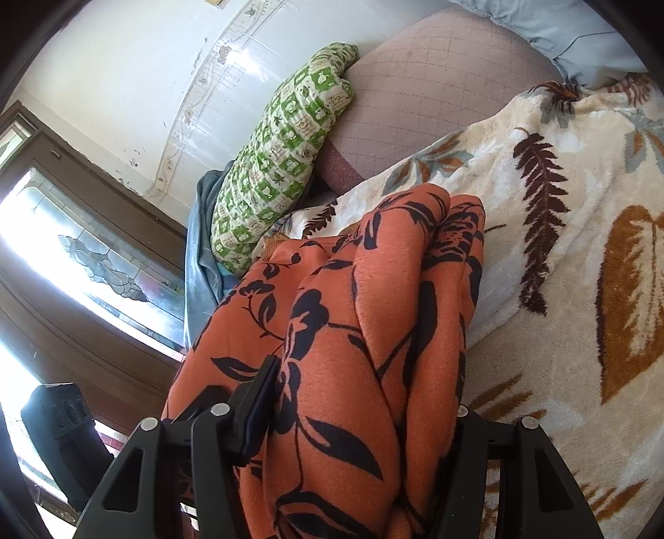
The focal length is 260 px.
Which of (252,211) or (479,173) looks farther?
(252,211)

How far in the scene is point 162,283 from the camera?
0.955 meters

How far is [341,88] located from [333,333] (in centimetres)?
40.3

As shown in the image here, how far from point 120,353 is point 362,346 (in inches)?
44.01

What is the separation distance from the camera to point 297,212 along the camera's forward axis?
47.9cm

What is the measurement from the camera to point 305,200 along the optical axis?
0.525 m

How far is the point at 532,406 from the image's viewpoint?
0.115 metres

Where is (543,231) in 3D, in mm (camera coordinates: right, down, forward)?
(176, -52, 159)

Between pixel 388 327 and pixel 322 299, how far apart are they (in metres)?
0.026

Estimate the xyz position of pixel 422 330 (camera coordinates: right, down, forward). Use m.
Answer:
(0.029, 0.013, 0.083)

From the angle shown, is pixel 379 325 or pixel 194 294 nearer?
pixel 379 325

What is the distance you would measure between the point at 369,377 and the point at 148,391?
1.113 meters

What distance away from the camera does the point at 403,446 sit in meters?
0.067

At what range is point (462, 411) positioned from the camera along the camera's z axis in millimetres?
75

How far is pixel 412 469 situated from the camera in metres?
0.062

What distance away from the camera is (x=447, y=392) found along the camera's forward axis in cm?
7.1

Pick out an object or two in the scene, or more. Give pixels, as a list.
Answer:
- glazed door (83, 257)

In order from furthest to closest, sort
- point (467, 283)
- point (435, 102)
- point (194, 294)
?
point (194, 294) → point (435, 102) → point (467, 283)
